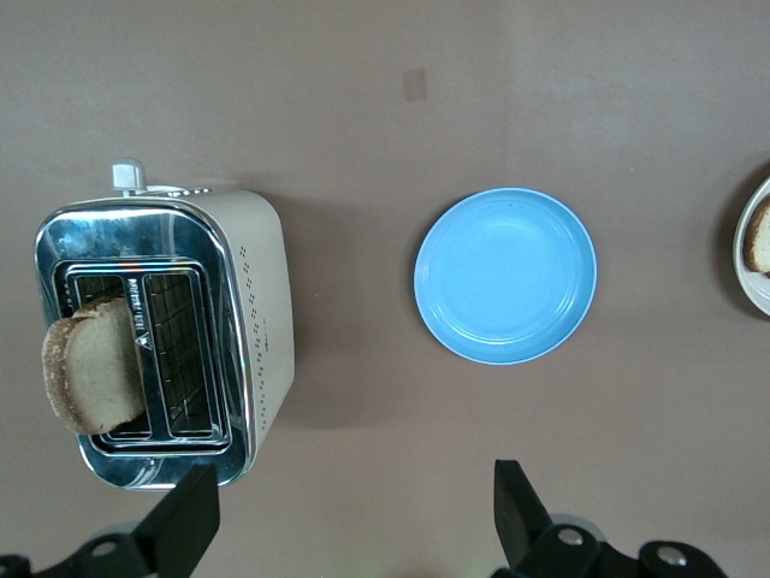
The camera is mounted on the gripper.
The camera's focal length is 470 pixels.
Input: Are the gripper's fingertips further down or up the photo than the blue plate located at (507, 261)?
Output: down
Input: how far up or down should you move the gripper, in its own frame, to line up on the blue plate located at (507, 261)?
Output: 67mm up
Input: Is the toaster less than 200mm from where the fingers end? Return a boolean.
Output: false
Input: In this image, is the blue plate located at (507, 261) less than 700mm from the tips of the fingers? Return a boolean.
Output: true
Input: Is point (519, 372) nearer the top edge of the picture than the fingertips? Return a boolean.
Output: true
